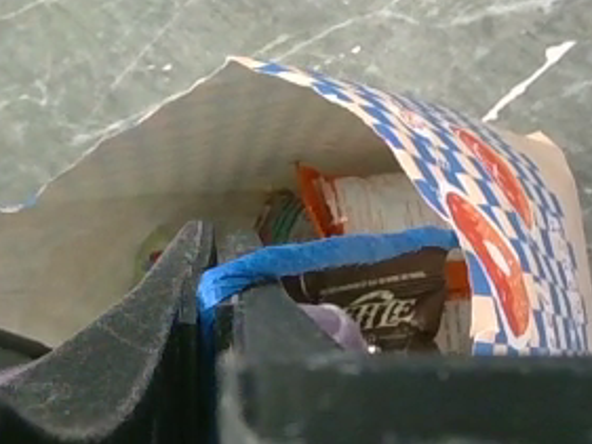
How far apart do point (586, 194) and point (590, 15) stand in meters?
0.124

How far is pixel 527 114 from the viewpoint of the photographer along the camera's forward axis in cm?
55.0

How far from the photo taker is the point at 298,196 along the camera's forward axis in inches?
17.21

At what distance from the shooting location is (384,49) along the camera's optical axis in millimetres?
583

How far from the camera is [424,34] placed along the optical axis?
579 mm

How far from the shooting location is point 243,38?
0.611m

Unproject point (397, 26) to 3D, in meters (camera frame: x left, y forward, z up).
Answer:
(-0.072, 0.585, 0.140)

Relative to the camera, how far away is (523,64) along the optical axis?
0.559 meters

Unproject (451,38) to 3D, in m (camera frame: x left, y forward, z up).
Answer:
(-0.109, 0.574, 0.128)

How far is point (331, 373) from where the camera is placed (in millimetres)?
42

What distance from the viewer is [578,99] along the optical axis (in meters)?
0.545

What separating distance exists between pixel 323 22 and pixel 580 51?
0.179 m

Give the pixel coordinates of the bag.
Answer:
(135, 177)

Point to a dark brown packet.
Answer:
(386, 310)
